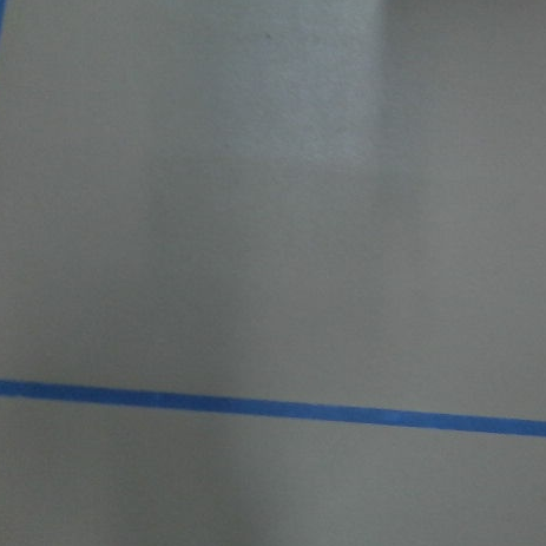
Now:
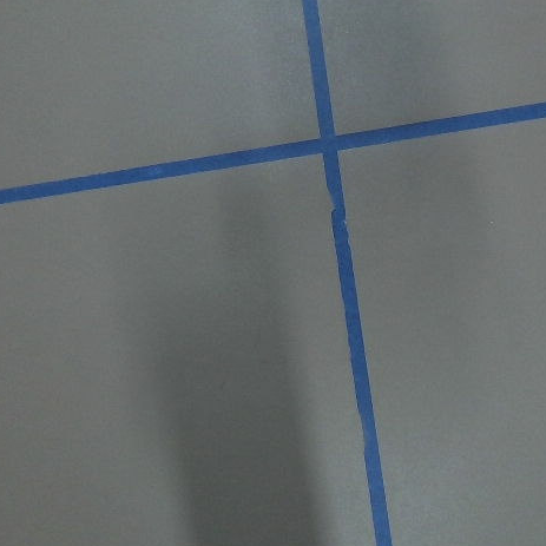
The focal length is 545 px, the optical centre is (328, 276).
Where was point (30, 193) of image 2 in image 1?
[246, 406]
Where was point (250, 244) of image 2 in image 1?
[473, 516]
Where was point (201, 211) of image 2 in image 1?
[429, 469]
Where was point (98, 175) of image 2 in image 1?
[327, 403]
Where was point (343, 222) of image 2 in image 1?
out of view
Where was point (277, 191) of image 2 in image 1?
[512, 466]
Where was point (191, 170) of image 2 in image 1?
[428, 422]
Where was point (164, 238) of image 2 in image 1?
[384, 490]
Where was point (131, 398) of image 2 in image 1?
out of view
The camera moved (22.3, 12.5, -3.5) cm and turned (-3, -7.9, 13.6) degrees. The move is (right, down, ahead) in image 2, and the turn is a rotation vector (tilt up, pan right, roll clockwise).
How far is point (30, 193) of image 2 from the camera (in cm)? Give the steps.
Match in image 1: (246, 406)
Lens distortion: small
With the camera's turn undone = (246, 406) rotated by (3, 7.9, -13.6) degrees = (350, 382)
Shift in x = 350 − 30 = 320 px
Pixels from centre = 350 − 328 = 22 px
Depth = (focal length × move right − pixels from centre × move ahead) / shift = (545 × 22.3 − 22 × (-3.5)) / 320 = (12153.5 − (-77)) / 320 = 12230.5 / 320 = 38.2 cm
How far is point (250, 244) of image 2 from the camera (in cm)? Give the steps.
Match in image 1: (473, 516)
Lens distortion: small
With the camera's turn undone = (473, 516) rotated by (3, 7.9, -13.6) degrees = (605, 444)
Shift in x = 605 − 250 = 355 px
Pixels from centre = 605 − 328 = 277 px
Depth = (focal length × move right − pixels from centre × move ahead) / shift = (545 × 22.3 − 277 × (-3.5)) / 355 = (12153.5 − (-969.5)) / 355 = 13123 / 355 = 37.0 cm
